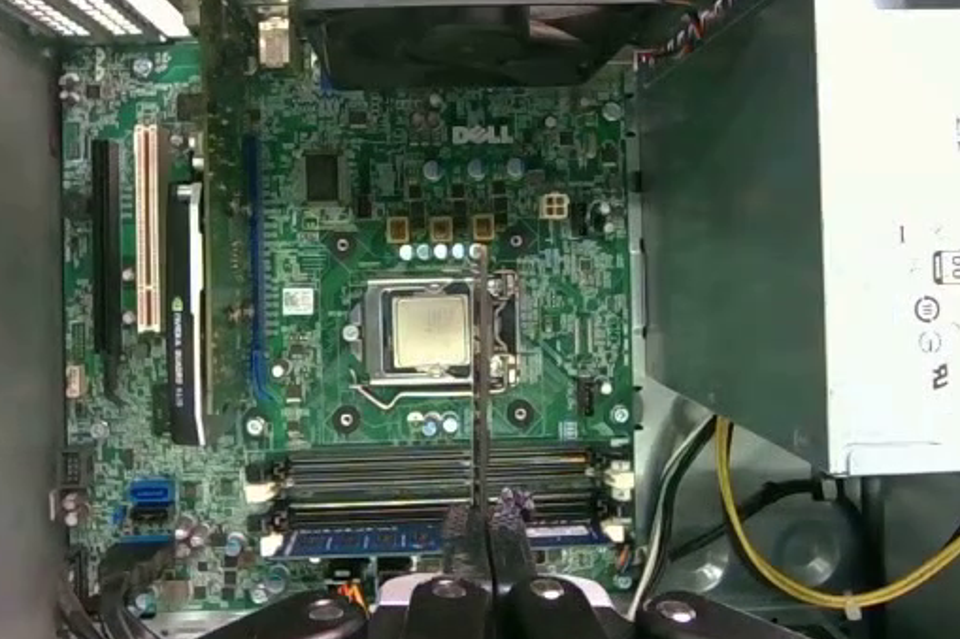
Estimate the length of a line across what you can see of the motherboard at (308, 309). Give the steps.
Actual span ≈ 24.4 cm
Edge pixels: (65, 304), (631, 317)
Span in the image = √((631 - 65)² + (317 - 304)²) = 566 px
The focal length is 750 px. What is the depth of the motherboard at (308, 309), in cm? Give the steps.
Distance = focal length · actual span / span in the image = 750 · 24.4 / 566 = 32.3 cm
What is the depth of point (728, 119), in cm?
24.2
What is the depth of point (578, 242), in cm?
32.8
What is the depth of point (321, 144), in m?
0.325
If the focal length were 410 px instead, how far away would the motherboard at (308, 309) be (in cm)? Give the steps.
Distance = focal length · actual span / span in the image = 410 · 24.4 / 566 = 17.7 cm
